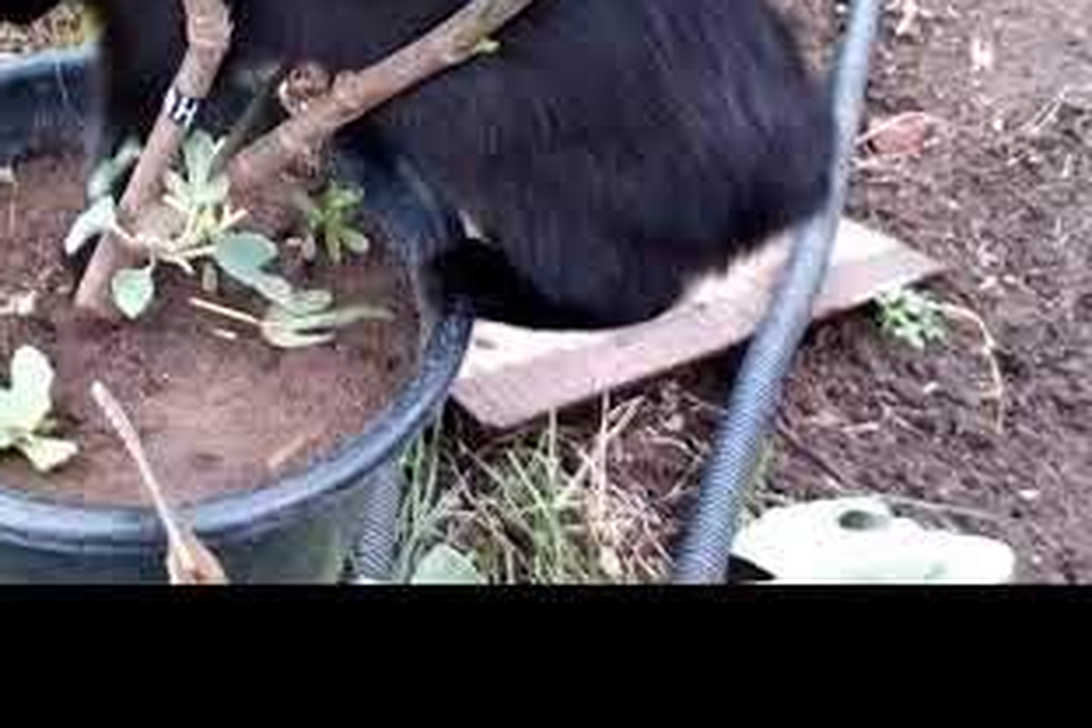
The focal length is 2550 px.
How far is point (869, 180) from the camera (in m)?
1.559
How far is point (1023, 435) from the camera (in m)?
1.390
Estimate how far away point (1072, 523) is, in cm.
133.6
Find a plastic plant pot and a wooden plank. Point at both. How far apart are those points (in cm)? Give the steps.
Plastic plant pot: pixel (36, 526), depth ~ 100.5 cm
Wooden plank: pixel (670, 337), depth ~ 141.9 cm
Difference across the image ~ 32.0 cm
Depth difference = 141.9 - 100.5 = 41.4 cm
Straight-line distance = sqrt(difference across the image**2 + depth difference**2) = sqrt(32.0**2 + 41.4**2) = 52.3 cm
